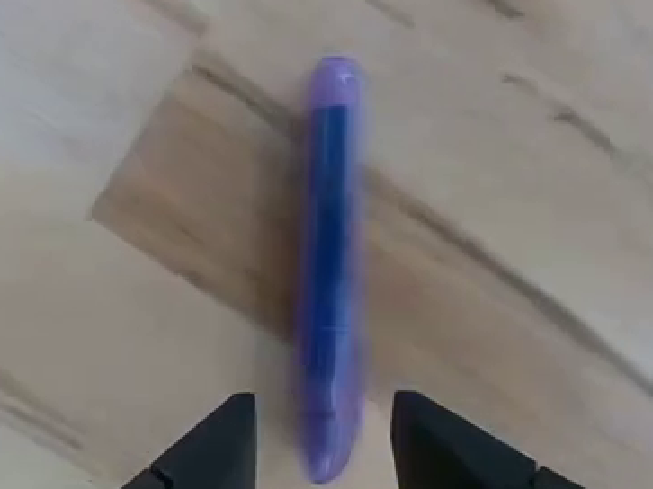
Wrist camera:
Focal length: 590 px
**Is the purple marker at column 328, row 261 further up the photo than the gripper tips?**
Yes.

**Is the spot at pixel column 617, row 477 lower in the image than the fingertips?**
Yes.

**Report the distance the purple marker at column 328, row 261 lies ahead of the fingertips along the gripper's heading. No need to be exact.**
2 centimetres.

